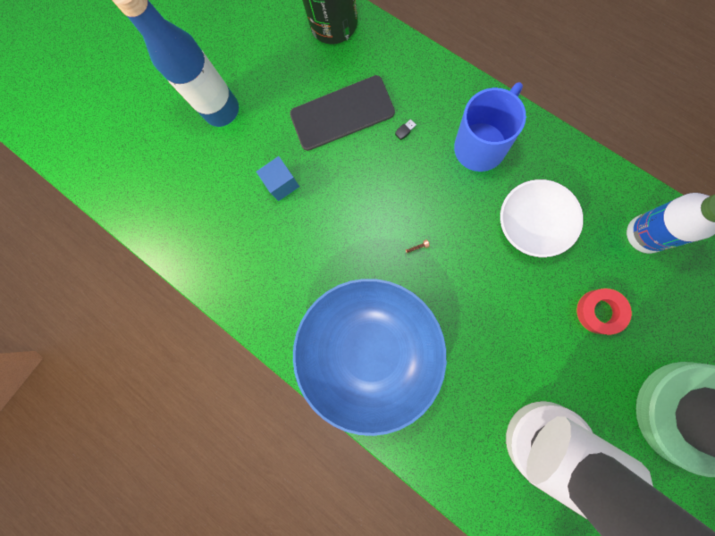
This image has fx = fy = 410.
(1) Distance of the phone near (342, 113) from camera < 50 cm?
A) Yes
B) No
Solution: B)
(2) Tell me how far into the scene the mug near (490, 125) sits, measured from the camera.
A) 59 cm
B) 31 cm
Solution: A)
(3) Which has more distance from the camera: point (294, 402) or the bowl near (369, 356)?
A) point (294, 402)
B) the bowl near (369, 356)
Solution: A)
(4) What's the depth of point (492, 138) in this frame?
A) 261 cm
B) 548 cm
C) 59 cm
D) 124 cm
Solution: C)
